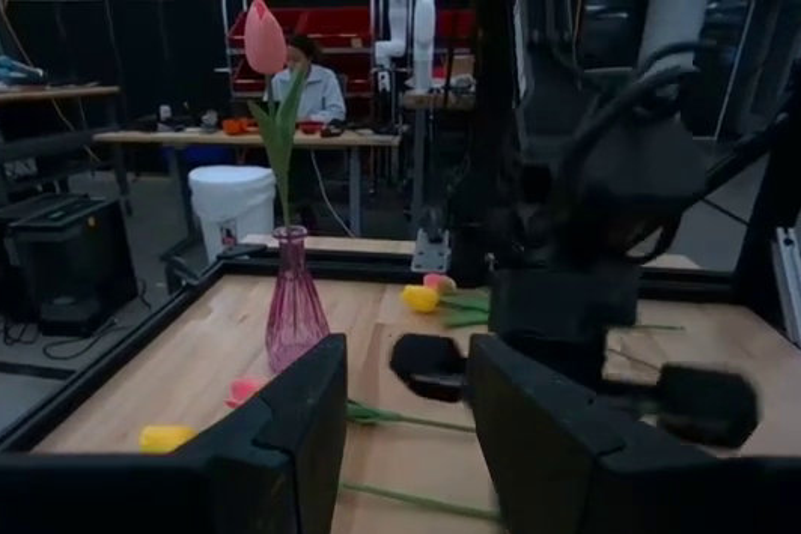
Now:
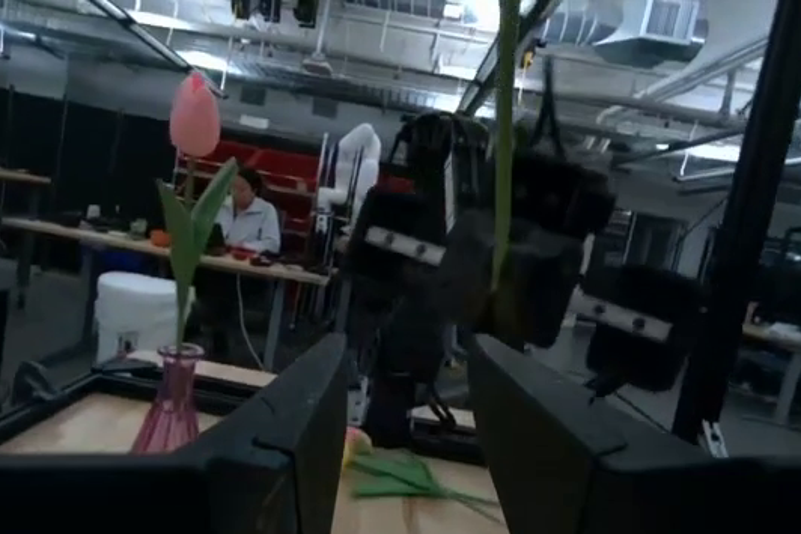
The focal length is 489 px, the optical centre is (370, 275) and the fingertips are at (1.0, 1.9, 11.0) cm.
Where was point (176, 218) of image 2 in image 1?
[265, 127]
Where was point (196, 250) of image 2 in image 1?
[285, 148]
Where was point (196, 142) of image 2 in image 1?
[270, 63]
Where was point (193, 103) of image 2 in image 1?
[262, 29]
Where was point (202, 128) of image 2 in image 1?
[275, 53]
